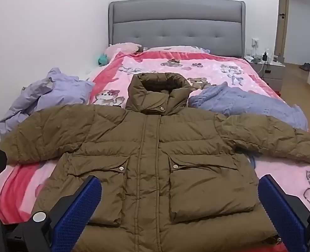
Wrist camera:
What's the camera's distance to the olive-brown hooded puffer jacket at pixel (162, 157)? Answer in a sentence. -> In camera coordinates, the olive-brown hooded puffer jacket at pixel (162, 157) has a depth of 1.8 ft.
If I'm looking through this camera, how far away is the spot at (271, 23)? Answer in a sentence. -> The distance between the lens and the spot at (271, 23) is 6.1 ft.
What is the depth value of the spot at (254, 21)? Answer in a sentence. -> The camera depth at the spot at (254, 21) is 6.2 ft.
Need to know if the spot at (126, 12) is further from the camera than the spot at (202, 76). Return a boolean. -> true
